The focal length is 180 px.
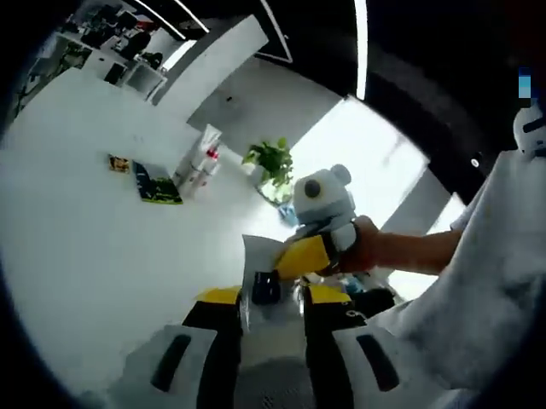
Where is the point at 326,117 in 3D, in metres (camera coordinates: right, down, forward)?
(0.814, -1.432, 2.636)

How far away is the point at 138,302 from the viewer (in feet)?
0.48

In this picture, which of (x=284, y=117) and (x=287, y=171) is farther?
(x=284, y=117)

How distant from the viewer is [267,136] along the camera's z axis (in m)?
2.86

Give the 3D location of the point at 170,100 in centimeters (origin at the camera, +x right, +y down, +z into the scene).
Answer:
(-162.6, -158.8, 207.8)

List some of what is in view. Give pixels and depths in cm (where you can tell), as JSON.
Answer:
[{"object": "flat silver sachet", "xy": [263, 271], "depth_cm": 11.5}, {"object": "green-and-black packet", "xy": [155, 182], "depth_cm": 35.6}, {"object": "small patterned sachet", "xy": [120, 161]}, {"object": "wide white counter", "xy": [95, 247]}, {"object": "potted plant", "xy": [271, 161], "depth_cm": 119.1}]

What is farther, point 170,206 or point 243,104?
point 243,104

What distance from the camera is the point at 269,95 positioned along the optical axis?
9.556ft

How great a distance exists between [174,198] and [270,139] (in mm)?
2683

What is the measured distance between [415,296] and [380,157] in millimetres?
2225

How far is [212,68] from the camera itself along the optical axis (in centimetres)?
213.2

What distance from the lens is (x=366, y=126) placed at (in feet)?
7.98

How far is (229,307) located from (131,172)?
0.40 m

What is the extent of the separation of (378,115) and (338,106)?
69.9cm

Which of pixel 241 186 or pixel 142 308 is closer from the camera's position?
pixel 142 308

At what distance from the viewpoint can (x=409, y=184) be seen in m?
2.16

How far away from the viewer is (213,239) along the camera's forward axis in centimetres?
39.2

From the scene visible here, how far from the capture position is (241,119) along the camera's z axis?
2992 mm
